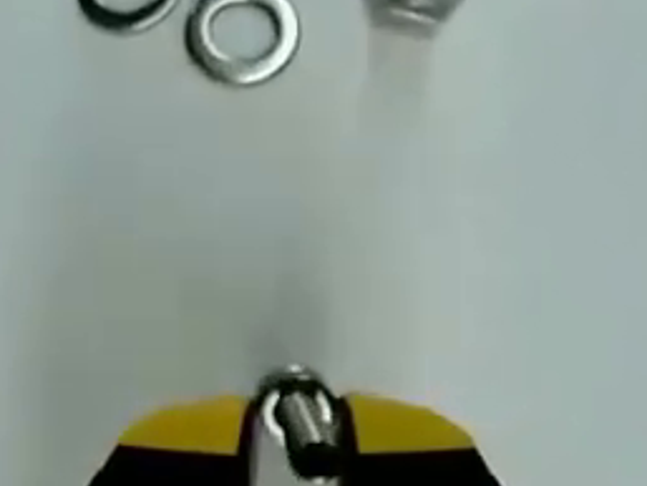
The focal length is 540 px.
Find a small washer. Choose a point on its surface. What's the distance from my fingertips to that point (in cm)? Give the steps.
Where the fingertips would meet: pixel (292, 409), depth ≈ 12.5 cm
Small washer: pixel (240, 71), depth ≈ 15.8 cm
Forward = object depth - fingertip depth = 15.8 - 12.5 = 3.3 cm
Right of the fingertips ≈ -1.5 cm
Down from the fingertips ≈ -9.0 cm
Straight-line distance = √(forward² + right² + down²) = √(3.3² + (-1.5)² + (-9.0)²) = 9.7 cm
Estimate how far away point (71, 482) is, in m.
0.13
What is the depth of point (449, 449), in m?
0.08
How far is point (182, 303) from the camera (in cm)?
14.2
